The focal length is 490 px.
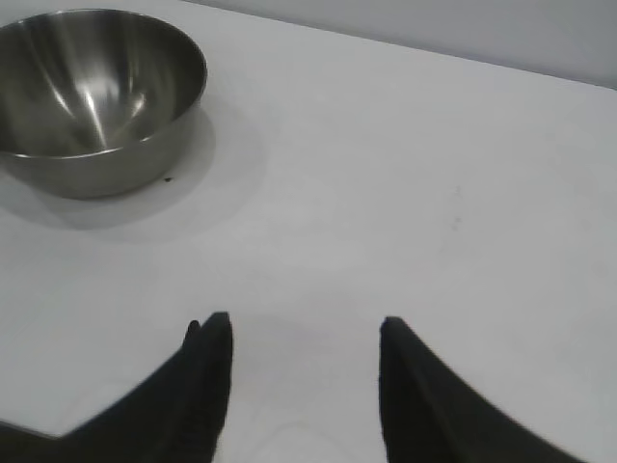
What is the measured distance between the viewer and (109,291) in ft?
1.083

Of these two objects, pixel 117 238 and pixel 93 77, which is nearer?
pixel 117 238

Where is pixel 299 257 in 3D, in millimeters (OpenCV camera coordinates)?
(-9, 26, 359)

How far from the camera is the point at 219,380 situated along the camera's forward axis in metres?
0.105

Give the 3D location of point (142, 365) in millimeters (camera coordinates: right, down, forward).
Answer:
(-102, 87, 299)

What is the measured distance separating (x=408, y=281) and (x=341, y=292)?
0.162ft

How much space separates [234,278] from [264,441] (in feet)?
0.359

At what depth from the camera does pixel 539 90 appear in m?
0.516

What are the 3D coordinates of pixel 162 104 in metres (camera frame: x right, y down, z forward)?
(-0.127, -0.099, 0.422)

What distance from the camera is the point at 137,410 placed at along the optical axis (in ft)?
0.255

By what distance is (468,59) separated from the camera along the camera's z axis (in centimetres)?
54.7

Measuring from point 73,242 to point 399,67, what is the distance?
1.186ft

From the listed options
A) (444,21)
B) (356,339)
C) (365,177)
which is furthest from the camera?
(444,21)

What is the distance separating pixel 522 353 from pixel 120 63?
38.5 centimetres

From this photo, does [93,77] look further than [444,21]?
No

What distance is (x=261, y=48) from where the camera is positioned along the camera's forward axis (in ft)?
1.739

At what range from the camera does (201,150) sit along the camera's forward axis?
42.3 centimetres

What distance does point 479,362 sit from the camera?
1.038 feet

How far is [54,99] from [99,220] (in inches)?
4.89

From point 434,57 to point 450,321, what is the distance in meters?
0.326

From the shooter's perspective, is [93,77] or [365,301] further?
[93,77]

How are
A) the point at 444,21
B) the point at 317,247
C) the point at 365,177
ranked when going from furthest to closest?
the point at 444,21, the point at 365,177, the point at 317,247

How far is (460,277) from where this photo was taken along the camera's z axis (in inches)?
14.06
